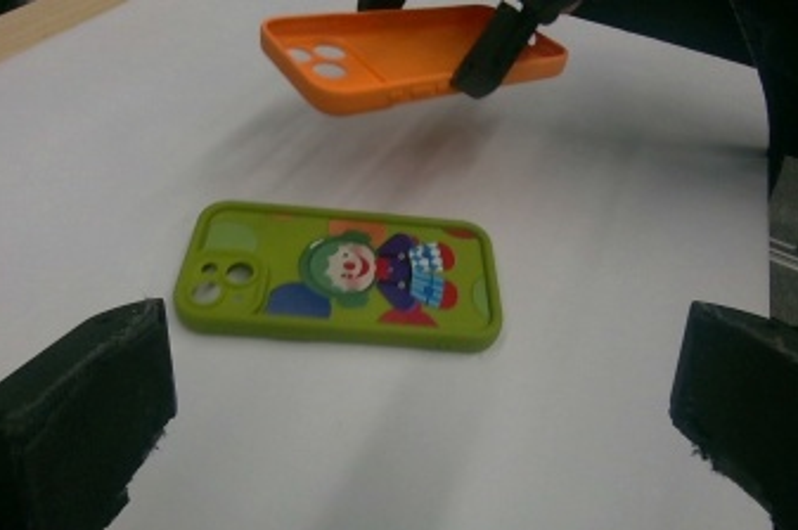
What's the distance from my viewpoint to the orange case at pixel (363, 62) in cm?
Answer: 25.1 cm.
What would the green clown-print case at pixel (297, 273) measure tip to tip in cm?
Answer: 14.8 cm.
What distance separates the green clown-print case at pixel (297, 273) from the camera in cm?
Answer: 24.5 cm.
